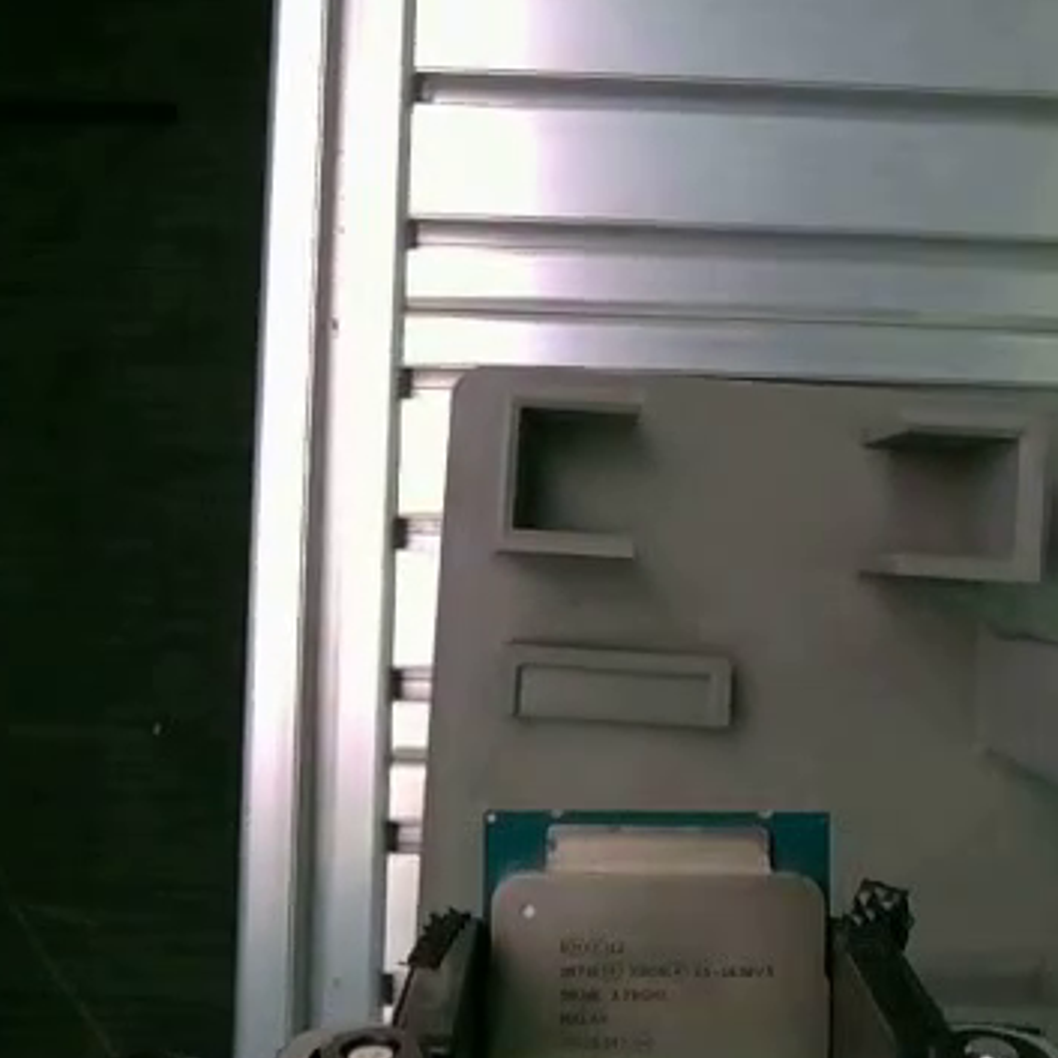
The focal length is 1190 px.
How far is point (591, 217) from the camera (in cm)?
32.0
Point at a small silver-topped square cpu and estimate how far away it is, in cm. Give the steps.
Pixel: (660, 999)
Opposite edges: (493, 1026), (825, 1026)
Apparent span = 825 − 493 = 332 px
True span ≈ 4.2 cm
Distance from the camera = focal length × true span / apparent span = 1190 × 4.2 / 332 = 15.1 cm
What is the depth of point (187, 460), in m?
1.147
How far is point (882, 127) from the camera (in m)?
0.322
